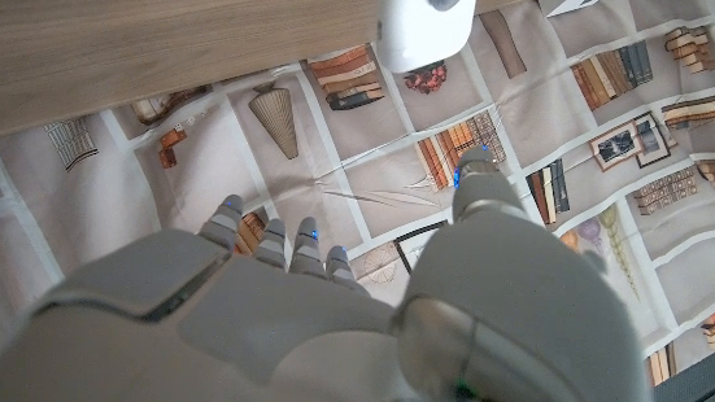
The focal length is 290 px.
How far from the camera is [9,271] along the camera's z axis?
429 mm

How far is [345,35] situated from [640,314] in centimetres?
81.9

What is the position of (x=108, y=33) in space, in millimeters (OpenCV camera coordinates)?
(-303, -188, 338)

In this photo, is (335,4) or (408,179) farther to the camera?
(408,179)

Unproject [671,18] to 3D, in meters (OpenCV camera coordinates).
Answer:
(0.711, -0.383, 0.706)

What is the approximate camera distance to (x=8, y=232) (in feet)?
1.41

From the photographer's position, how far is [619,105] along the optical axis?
67.8 cm

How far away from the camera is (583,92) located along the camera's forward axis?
669 millimetres

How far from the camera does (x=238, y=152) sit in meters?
0.52

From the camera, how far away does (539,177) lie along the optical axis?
24.94 inches

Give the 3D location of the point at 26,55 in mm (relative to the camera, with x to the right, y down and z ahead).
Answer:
(-390, -159, 323)

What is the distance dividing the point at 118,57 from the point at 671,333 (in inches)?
44.61

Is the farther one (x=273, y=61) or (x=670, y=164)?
(x=670, y=164)

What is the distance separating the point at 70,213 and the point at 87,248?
0.06 meters

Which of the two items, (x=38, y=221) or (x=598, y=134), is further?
(x=598, y=134)

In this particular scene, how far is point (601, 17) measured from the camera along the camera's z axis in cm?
69.7

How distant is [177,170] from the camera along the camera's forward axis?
1.616 ft

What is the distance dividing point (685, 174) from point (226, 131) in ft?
3.25

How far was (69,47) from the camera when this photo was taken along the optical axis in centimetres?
33.5

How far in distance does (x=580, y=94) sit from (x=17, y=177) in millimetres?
1081

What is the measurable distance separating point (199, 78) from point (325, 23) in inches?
9.10
